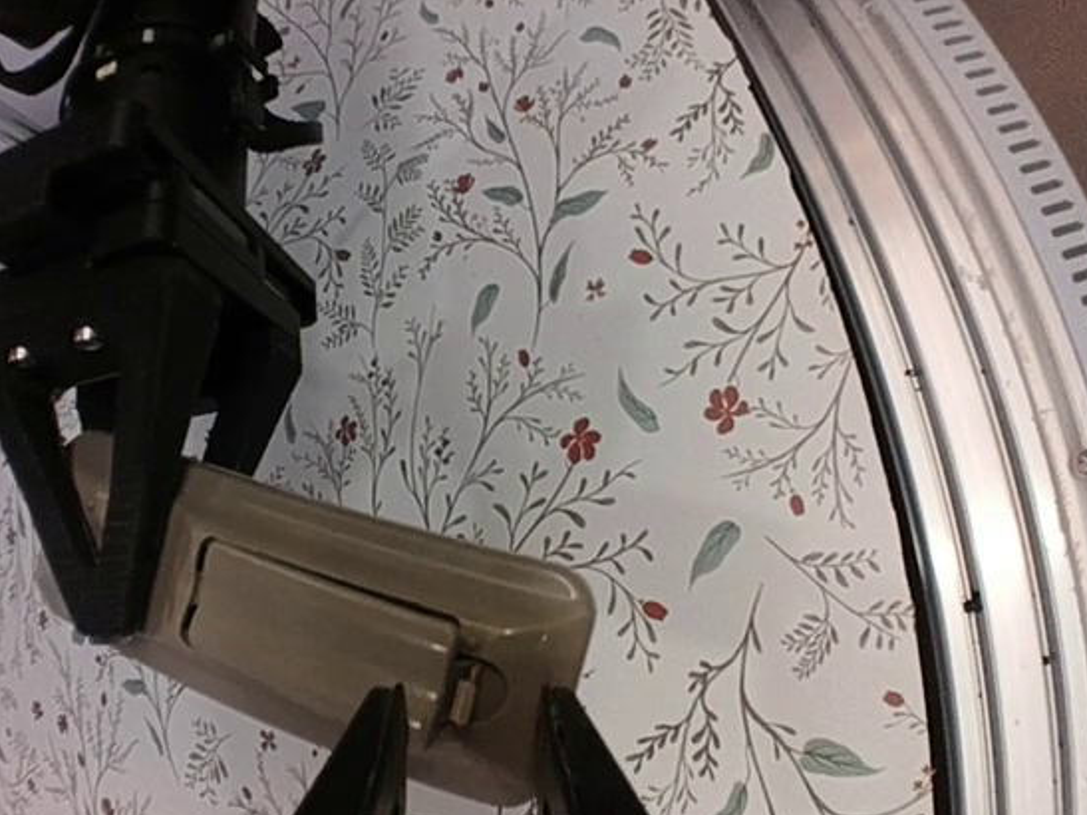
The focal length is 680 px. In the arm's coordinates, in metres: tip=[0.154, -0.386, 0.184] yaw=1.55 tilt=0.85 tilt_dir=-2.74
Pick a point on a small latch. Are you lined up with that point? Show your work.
Small latch: at (467, 688)
Spot straight below the gripper: (511, 703)
Gap right in the picture ≈ -0.007 m
Gap up in the picture ≈ 0.003 m
Picture right, in the arm's axes = (cos(yaw), sin(yaw)) = (cos(1.55), sin(1.55)) = (0.021, 1.000)
Picture up, in the arm's axes = (-sin(yaw), cos(yaw)) = (-1.000, 0.021)
Move = gap right * picture right + gap up * picture up = -0.007 * (0.021, 1.000) + 0.003 * (-1.000, 0.021) = (-0.003, -0.007) m
Target = tip + move = (0.154, -0.386) + (-0.003, -0.007) = (0.151, -0.393) m
Distance to move = sqrt((-0.003)^2 + (-0.007)^2) = 0.008 m
Lined up (within 0.02 m)? 0.008 < 0.02, so yes
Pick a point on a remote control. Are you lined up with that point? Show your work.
Remote control: at (336, 621)
Spot straight below the gripper: (511, 703)
Gap right in the picture ≈ -0.030 m
Gap up in the picture ≈ 0.014 m
Picture right, in the arm's axes = (cos(yaw), sin(yaw)) = (cos(1.55), sin(1.55)) = (0.021, 1.000)
Picture up, in the arm's axes = (-sin(yaw), cos(yaw)) = (-1.000, 0.021)
Move = gap right * picture right + gap up * picture up = -0.030 * (0.021, 1.000) + 0.014 * (-1.000, 0.021) = (-0.015, -0.030) m
Target = tip + move = (0.154, -0.386) + (-0.015, -0.030) = (0.139, -0.416) m
Distance to move = sqrt((-0.015)^2 + (-0.030)^2) = 0.034 m
Lined up (within 0.02 m)? 0.034 >= 0.02, so no
